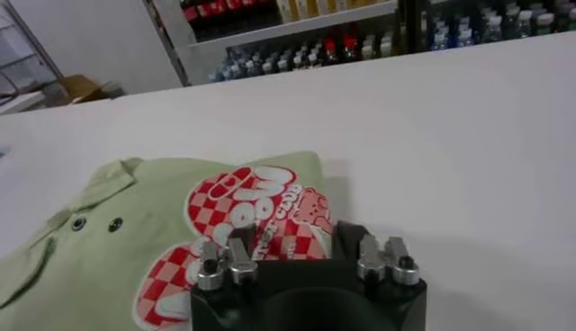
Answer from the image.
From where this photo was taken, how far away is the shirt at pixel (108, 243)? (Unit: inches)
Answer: Maybe 10.4 in.
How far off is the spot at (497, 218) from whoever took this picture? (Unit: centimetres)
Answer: The camera is 20.8 cm from the spot at (497, 218).
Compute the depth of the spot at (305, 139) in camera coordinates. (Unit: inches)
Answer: 13.4 in or so.
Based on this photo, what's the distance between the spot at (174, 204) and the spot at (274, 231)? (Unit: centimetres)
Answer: I'd say 11.9 cm.
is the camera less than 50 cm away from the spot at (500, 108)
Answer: Yes
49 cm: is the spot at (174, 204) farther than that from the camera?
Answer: No
